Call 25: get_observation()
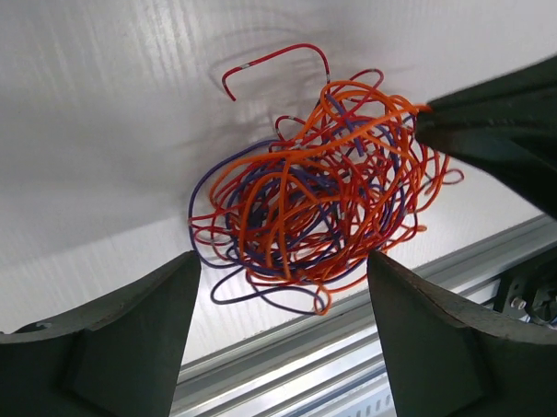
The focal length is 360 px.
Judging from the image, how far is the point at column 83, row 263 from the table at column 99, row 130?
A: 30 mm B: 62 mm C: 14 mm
B
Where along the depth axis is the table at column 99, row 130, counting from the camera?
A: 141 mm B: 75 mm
A
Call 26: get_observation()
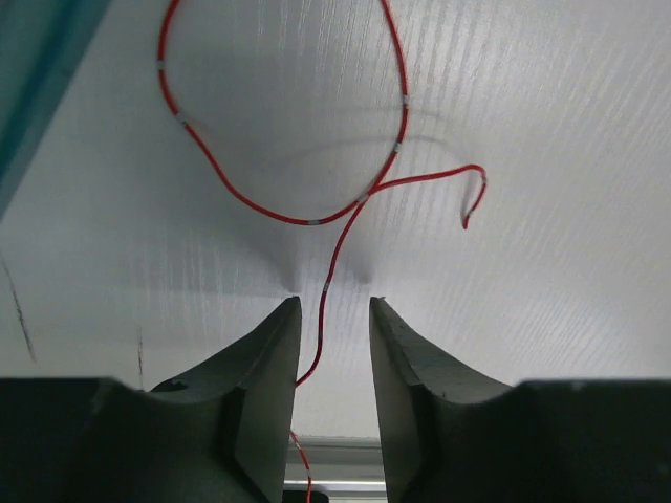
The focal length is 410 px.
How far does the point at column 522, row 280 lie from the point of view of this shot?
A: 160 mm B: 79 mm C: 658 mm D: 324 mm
A
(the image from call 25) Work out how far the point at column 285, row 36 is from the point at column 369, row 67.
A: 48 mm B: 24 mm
A
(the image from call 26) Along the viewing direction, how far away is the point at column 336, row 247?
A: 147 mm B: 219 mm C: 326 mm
A
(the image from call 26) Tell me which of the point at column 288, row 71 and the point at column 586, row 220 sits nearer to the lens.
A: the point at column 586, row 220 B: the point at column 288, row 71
B
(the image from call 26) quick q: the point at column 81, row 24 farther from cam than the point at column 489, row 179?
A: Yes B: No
B
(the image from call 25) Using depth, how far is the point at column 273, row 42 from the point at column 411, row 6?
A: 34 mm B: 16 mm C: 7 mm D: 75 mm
D
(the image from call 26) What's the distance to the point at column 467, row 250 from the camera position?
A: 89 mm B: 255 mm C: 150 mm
C
